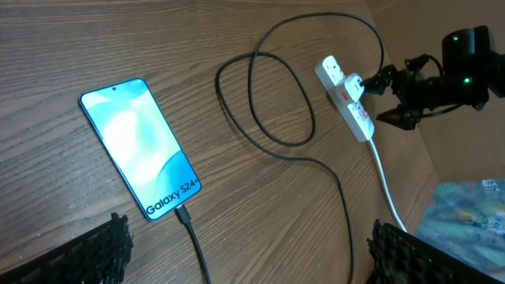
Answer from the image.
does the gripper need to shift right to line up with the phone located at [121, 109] no
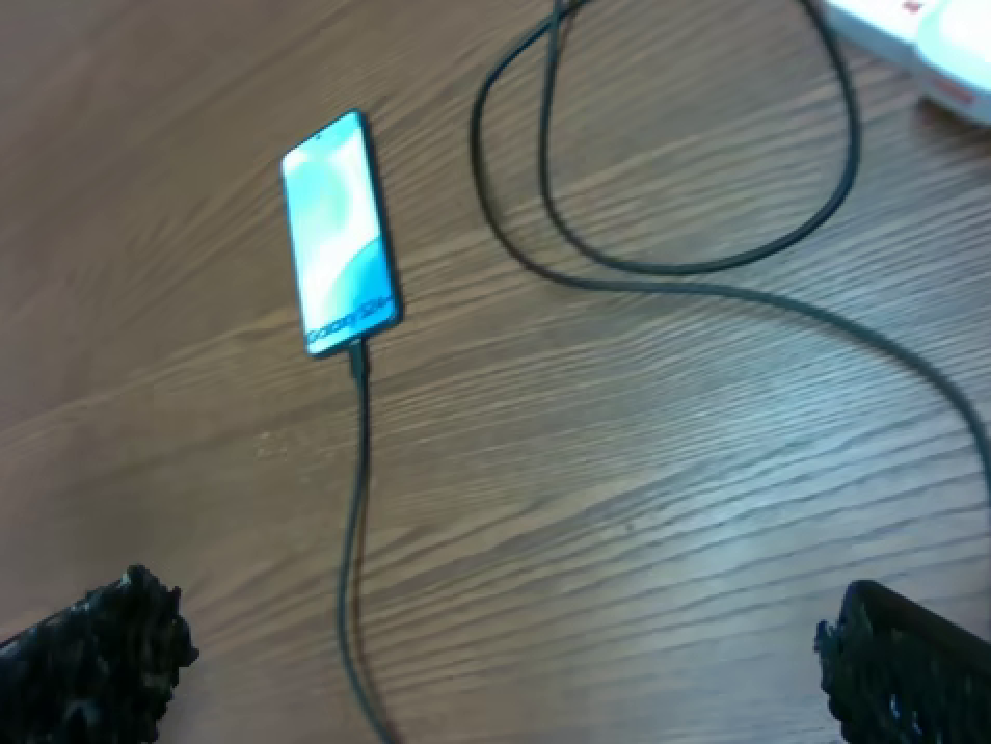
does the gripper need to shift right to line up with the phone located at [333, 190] no
